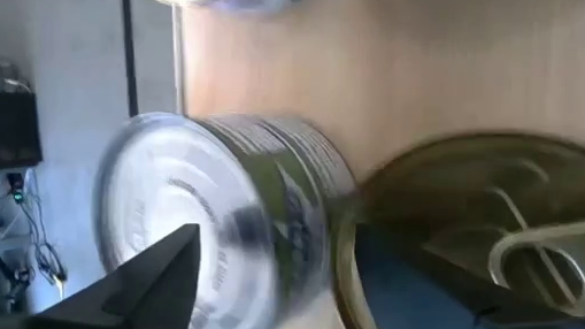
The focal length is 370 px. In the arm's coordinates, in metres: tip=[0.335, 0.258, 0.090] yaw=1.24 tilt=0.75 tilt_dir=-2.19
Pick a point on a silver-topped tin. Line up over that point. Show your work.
Silver-topped tin: at (212, 253)
Where the gripper would land: (282, 241)
Error right in the picture ~ -0.017 m
Error up in the picture ~ -0.005 m
Picture right, in the arm's axes = (cos(yaw), sin(yaw)) = (cos(1.24), sin(1.24)) = (0.325, 0.946)
Picture up, in the arm's axes = (-sin(yaw), cos(yaw)) = (-0.946, 0.325)
Move = error right * picture right + error up * picture up = -0.017 * (0.325, 0.946) + (-0.005) * (-0.946, 0.325) = (-0.001, -0.018) m
Target = tip + move = (0.335, 0.258) + (-0.001, -0.018) = (0.334, 0.240) m
Distance to move = sqrt((-0.001)**2 + (-0.018)**2) = 0.018 m
Already lined up (within 0.02 m)? 0.018 < 0.02, so yes
